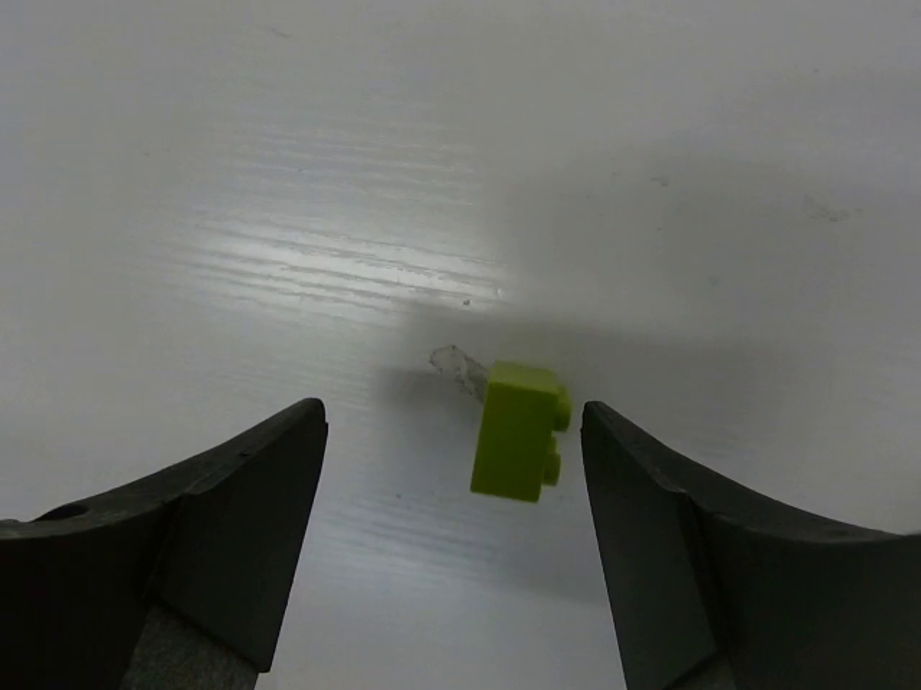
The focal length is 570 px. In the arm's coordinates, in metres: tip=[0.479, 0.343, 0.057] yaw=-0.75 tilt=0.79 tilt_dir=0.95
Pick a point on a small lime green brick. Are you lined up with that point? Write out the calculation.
Small lime green brick: at (525, 406)
Spot straight below the gripper: (468, 390)
Offset right in the image ≈ 0.020 m
Offset up in the image ≈ 0.002 m
Image right, in the arm's axes = (cos(yaw), sin(yaw)) = (cos(-0.75), sin(-0.75)) = (0.732, -0.682)
Image up, in the arm's axes = (-sin(yaw), cos(yaw)) = (0.682, 0.732)
Move = offset right × image right + offset up × image up = 0.020 × (0.732, -0.682) + 0.002 × (0.682, 0.732) = (0.016, -0.012) m
Target = tip + move = (0.479, 0.343) + (0.016, -0.012) = (0.495, 0.331) m
Length of the move = √(0.016² + (-0.012)²) = 0.02000 m
Lined up (within 0.02 m)? 0.02000 ≥ 0.02, so no
